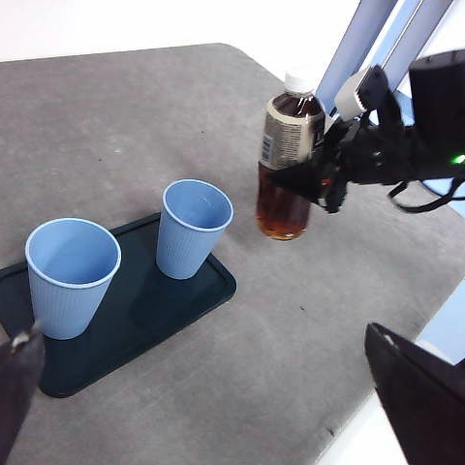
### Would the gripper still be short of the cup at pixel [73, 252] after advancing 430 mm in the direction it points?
No

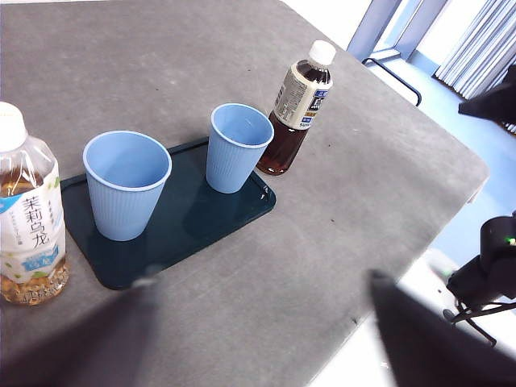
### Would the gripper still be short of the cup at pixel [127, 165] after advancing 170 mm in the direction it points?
Yes

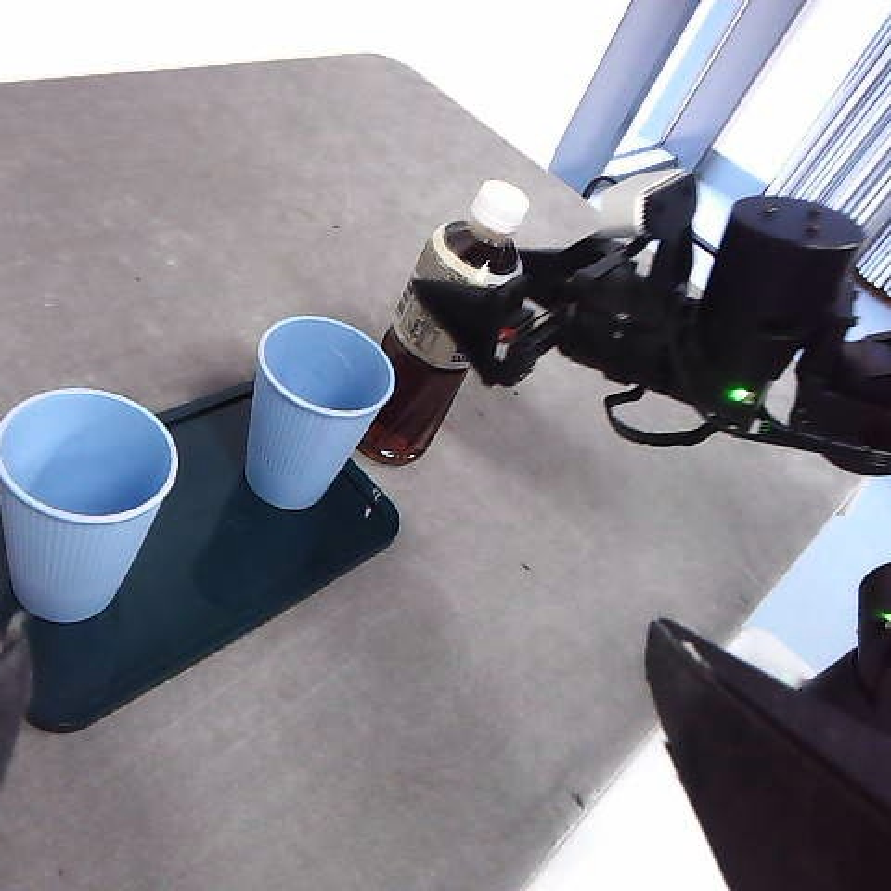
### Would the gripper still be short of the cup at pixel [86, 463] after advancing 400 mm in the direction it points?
No

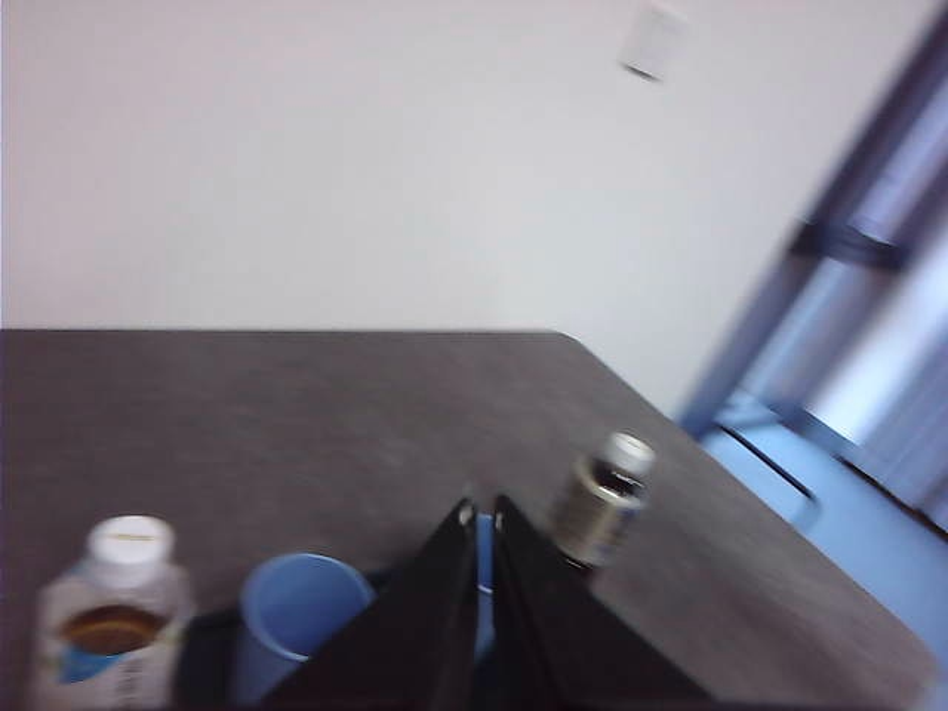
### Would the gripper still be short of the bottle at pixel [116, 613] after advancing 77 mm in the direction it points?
Yes

